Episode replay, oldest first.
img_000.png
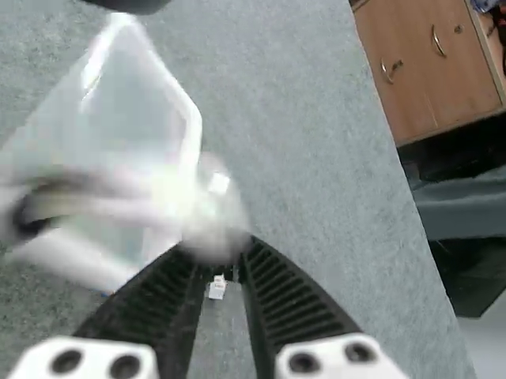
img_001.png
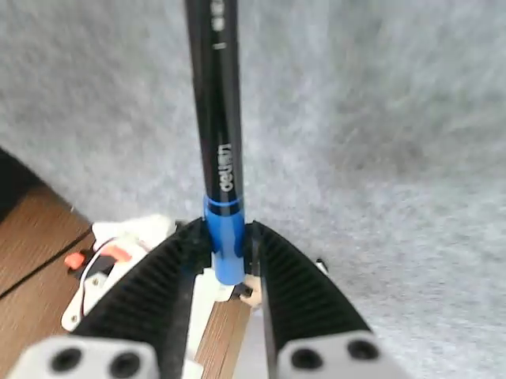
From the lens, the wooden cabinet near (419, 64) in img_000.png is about one hundred eighteen centimetres away.
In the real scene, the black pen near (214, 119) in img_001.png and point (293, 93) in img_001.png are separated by four centimetres, point to point.
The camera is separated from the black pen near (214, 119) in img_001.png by ten centimetres.
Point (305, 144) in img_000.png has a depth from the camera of forty-four centimetres.
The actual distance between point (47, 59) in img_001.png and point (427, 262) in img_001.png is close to nineteen centimetres.
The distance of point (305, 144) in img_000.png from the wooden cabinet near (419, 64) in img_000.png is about ninety-five centimetres.
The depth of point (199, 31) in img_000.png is forty centimetres.
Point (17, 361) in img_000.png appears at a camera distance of twenty-seven centimetres.
